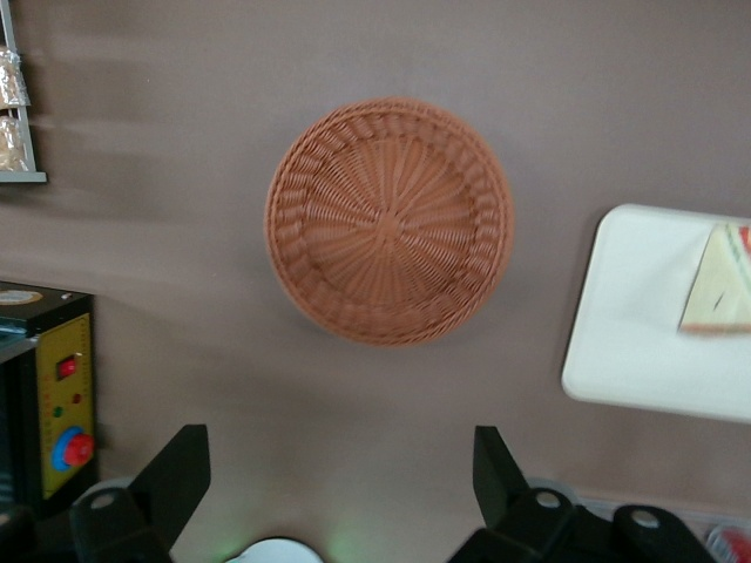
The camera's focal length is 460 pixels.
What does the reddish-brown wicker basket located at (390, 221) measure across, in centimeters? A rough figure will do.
approximately 29 cm
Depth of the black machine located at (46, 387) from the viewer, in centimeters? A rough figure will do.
approximately 56 cm
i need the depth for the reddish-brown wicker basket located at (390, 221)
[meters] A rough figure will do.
approximately 0.58 m
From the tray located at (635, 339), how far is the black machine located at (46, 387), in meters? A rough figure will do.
approximately 0.76 m
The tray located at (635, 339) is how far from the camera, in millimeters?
approximately 611 mm
